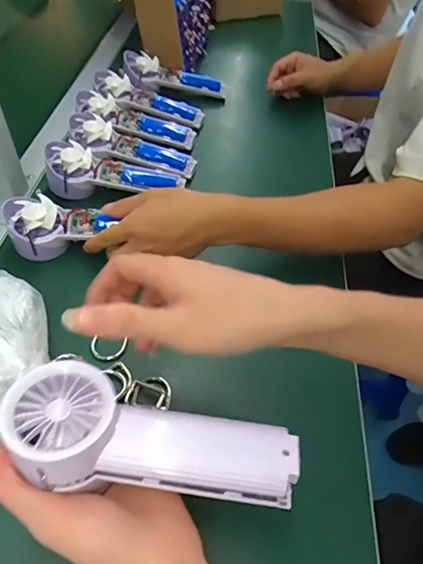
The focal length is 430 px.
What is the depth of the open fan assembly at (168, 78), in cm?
72.9
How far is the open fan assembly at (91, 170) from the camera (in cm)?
54.8
